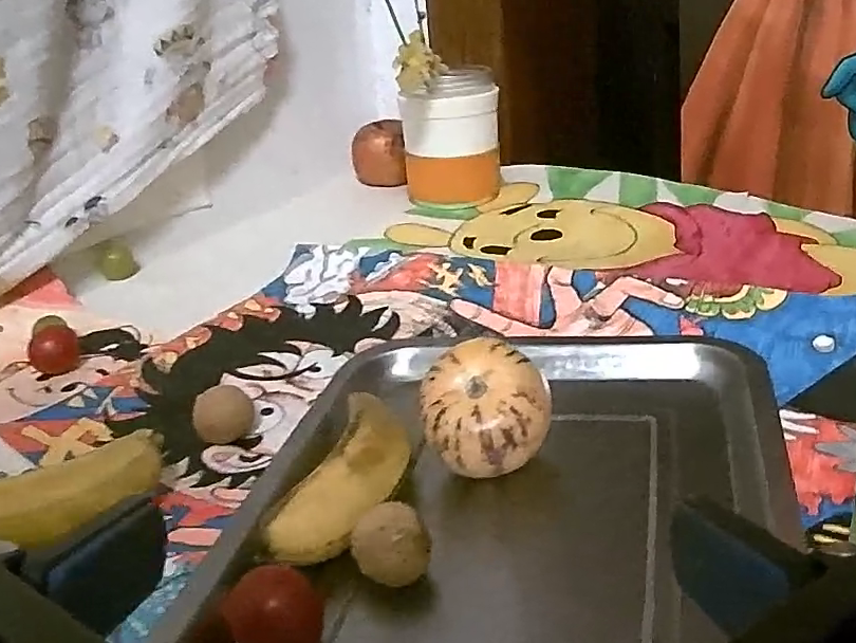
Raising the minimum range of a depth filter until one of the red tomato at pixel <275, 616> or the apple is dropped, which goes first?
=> the red tomato
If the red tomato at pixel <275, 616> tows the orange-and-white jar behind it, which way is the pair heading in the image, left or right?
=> left
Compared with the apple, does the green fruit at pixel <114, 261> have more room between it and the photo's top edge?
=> yes
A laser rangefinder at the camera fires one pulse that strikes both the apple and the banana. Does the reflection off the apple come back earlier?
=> no
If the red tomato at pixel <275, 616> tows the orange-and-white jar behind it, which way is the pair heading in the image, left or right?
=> left
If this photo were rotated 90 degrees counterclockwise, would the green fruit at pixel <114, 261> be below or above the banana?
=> below
